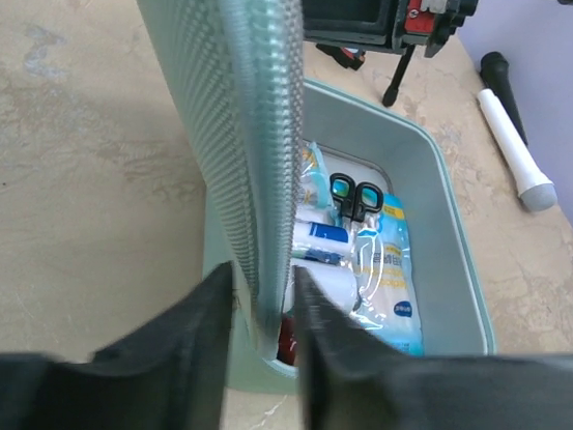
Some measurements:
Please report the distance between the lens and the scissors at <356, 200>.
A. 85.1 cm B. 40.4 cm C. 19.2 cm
B
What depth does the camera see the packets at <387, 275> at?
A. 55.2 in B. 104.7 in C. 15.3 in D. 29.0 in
C
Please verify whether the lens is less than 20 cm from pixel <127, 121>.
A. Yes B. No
B
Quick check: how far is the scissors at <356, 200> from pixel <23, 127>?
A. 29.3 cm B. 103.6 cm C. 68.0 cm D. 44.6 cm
A
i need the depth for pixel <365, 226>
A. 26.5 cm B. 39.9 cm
B
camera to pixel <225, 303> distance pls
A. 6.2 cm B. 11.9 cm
B
